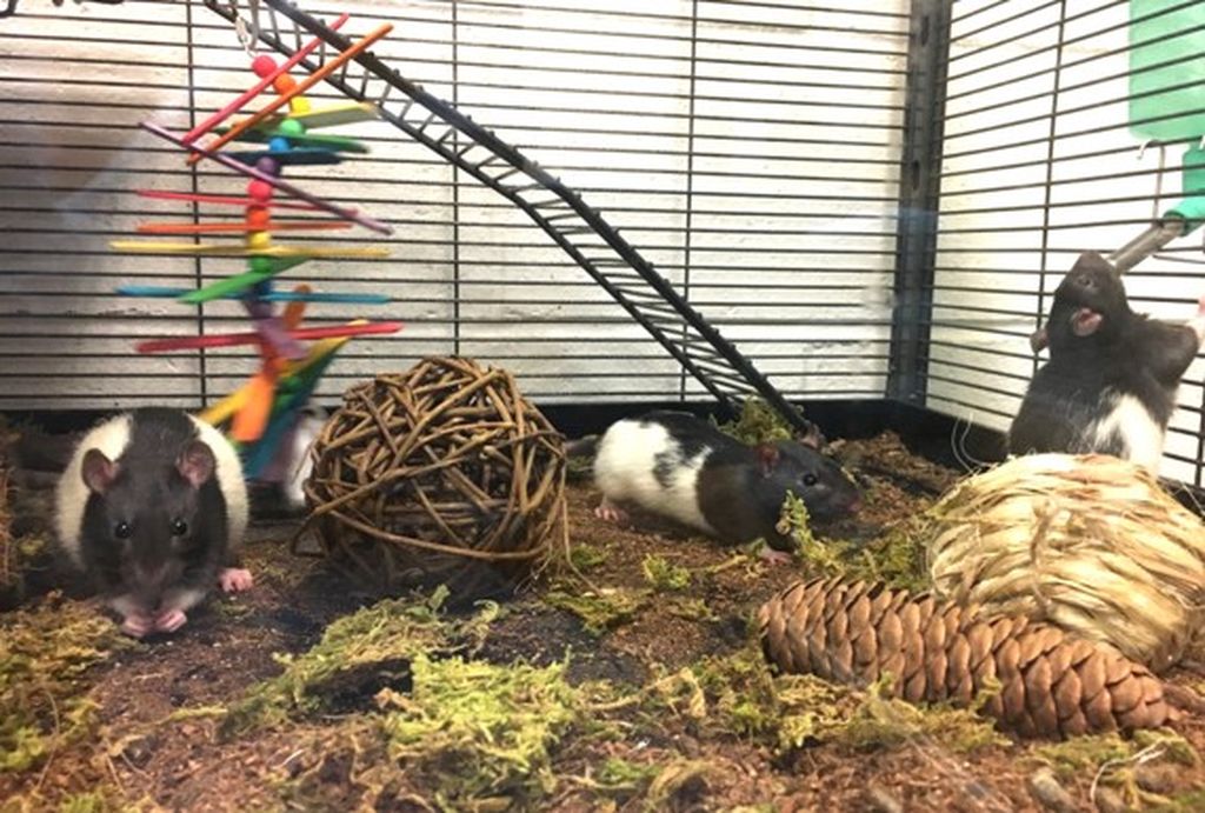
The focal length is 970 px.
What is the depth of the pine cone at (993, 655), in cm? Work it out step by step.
Opposite edges: (759, 605), (1177, 718)
Physical size ≈ 14.8 cm
Size in pixels = sqrt((1177 - 759)^2 + (718 - 605)^2) = 433 px
Depth = focal length * physical size / size in pixels = 970 * 14.8 / 433 = 33.2 cm
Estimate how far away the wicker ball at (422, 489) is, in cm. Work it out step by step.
Opposite edges: (307, 482), (565, 481)
Physical size ≈ 11.4 cm
Size in pixels = sqrt((565 - 307)^2 + (482 - 481)^2) = 258 px
Depth = focal length * physical size / size in pixels = 970 * 11.4 / 258 = 42.9 cm
